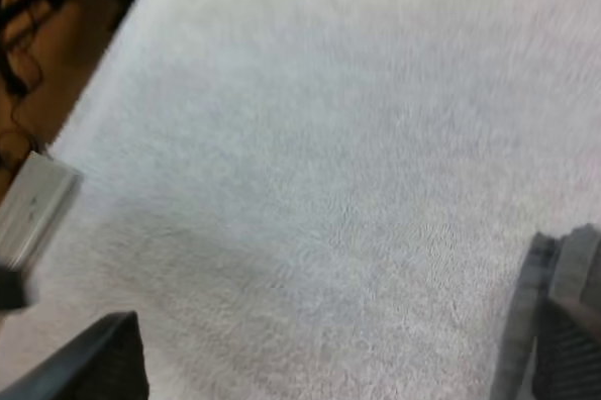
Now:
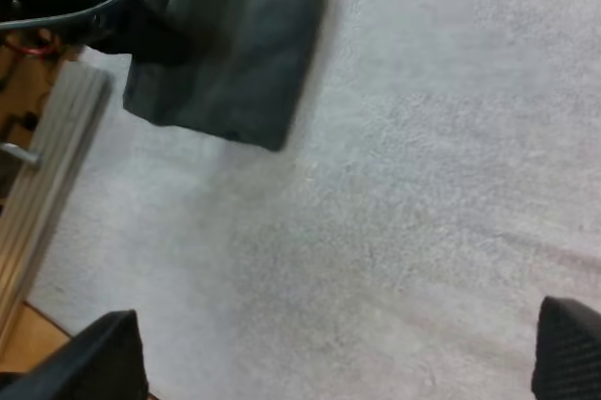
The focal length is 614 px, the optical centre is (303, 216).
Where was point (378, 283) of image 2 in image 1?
out of view
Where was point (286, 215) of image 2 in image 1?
[253, 375]
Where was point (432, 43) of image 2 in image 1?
[422, 217]
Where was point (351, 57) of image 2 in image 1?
[336, 212]
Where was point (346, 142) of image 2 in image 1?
[325, 306]
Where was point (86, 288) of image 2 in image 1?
out of view
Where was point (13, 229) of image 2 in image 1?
out of view
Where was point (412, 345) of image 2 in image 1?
out of view
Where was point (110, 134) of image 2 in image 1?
[71, 242]
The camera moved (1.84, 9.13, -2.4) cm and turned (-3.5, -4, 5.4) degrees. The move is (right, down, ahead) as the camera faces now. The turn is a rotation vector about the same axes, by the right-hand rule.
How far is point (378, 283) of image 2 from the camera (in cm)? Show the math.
Same point in image 1: out of view, so can't triangulate
Depth ≈ 42.7 cm
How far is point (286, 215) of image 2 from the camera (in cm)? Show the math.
Same point in image 1: (253, 375)
Lens distortion: small
Corrected for the turn = (253, 375) rotated by (3.5, 4, -5.4) degrees = (309, 337)
Parallax in y = 337 - 215 = 122 px
Pixels from centre = 337 - 216 = 121 px
Depth = (focal length × move down - pixels from centre × move ahead) / parallax = (614 × 9.13 - 121 × (-2.4)) / 122 = (5605.82 - (-290.4)) / 122 = 5896.22 / 122 = 48.3 cm
